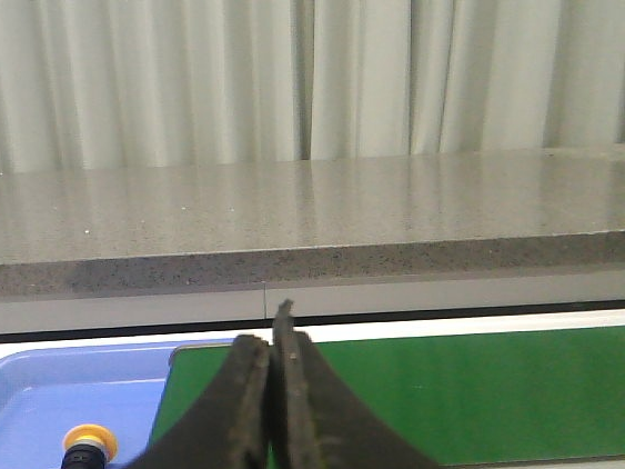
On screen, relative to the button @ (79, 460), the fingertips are higher.
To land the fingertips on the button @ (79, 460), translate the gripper 129 mm left, 201 mm down and 209 mm forward.
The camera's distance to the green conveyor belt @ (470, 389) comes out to 376 mm.
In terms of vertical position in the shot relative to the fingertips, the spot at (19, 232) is further up.
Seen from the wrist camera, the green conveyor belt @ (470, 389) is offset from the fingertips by 140 mm right.
